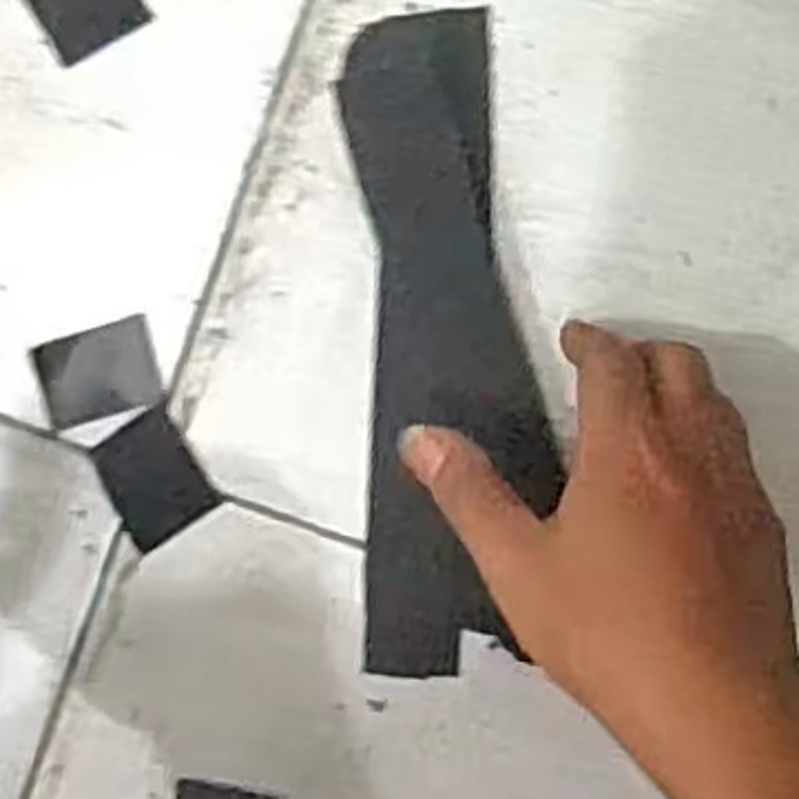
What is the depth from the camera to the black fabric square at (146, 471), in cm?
48.2
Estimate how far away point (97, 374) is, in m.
0.479
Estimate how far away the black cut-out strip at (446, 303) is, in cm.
47.3
